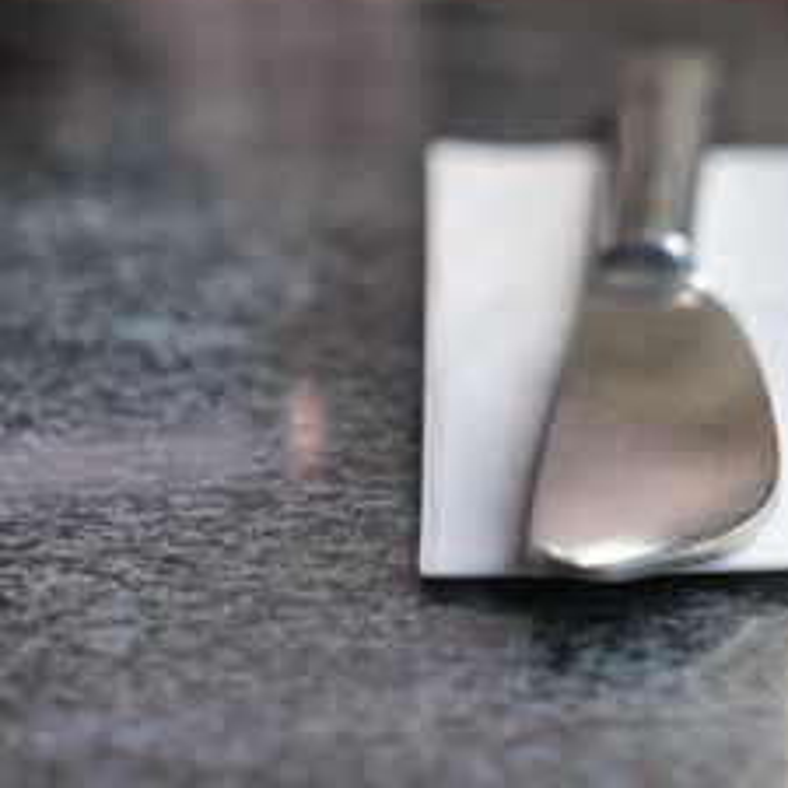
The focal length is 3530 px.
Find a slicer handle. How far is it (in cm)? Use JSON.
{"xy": [656, 159], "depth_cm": 60.4}
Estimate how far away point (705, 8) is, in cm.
73.8
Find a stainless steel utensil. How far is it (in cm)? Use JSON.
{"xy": [656, 369], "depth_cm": 50.3}
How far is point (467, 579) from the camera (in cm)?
46.6
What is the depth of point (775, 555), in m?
0.469
